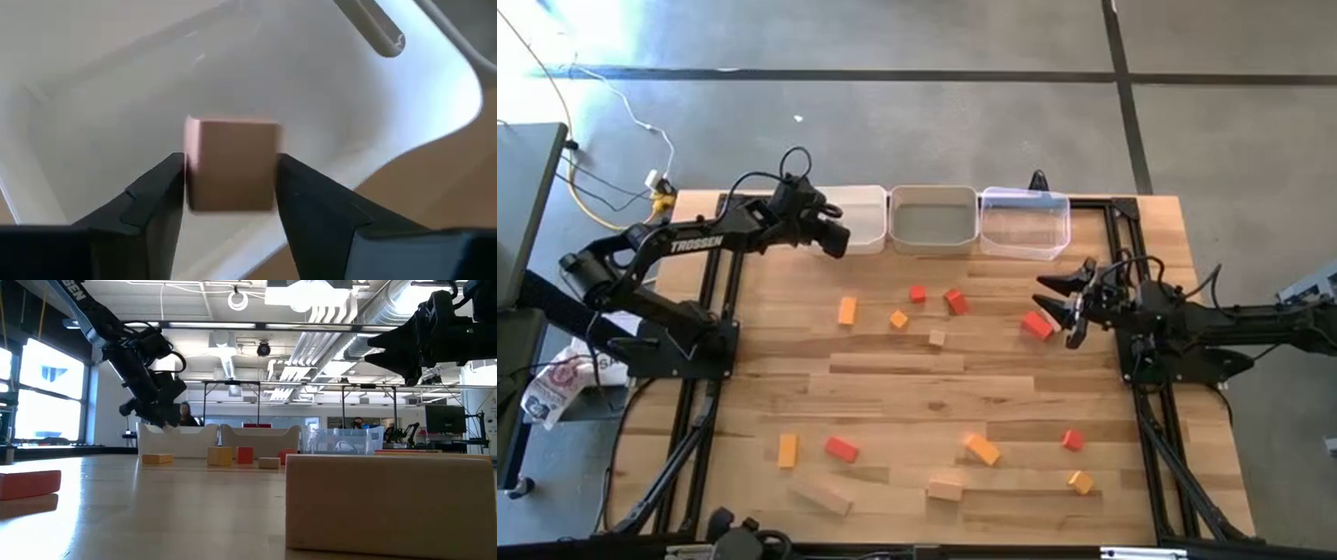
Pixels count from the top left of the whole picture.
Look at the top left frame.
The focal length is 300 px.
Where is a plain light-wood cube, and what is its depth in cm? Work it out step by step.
Position in the image: (231, 174)
Opposite edges: (229, 211), (233, 118)
Span in pixels = √((233 − 229)² + (211 − 118)²) = 93 px
Real span ≈ 2.9 cm
Distance = focal length × real span ÷ span in pixels = 300 × 2.9 ÷ 93 = 9.4 cm
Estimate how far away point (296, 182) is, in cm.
8.5
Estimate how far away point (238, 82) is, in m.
0.202
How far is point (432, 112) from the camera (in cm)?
14.5
